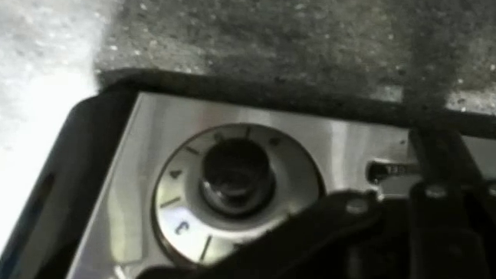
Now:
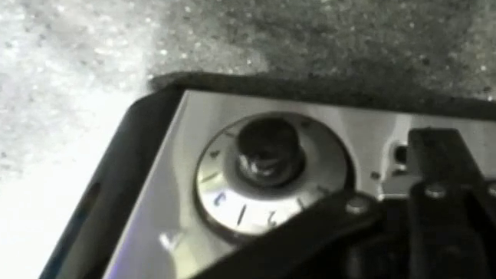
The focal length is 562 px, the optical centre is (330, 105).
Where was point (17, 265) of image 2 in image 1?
out of view
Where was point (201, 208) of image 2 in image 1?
[161, 235]
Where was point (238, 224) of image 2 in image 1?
[202, 258]
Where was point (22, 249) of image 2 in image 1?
out of view
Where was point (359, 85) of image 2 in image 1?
[329, 91]
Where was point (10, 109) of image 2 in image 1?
out of view
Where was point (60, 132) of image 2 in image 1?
out of view
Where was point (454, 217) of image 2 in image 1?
on the gripper
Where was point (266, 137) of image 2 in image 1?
[234, 161]
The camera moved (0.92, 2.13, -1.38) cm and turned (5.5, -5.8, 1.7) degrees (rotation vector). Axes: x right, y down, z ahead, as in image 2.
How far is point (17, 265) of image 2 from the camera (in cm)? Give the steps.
In image 1: out of view, so can't triangulate
Depth by eye ≈ 41.0 cm
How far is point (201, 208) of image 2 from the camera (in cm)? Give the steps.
In image 1: (161, 235)
Lens distortion: small
With the camera's turn undone = (161, 235) rotated by (-5.5, 5.8, -1.7) degrees = (222, 294)
Disparity in y = 294 − 208 = 86 px
Pixels from centre = 294 − 105 = 189 px
Depth = (focal length × move down − pixels from centre × move ahead) / disparity = (562 × 2.13 − 189 × (-1.38)) / 86 = (1197.06 − (-260.82)) / 86 = 1457.88 / 86 = 17.0 cm
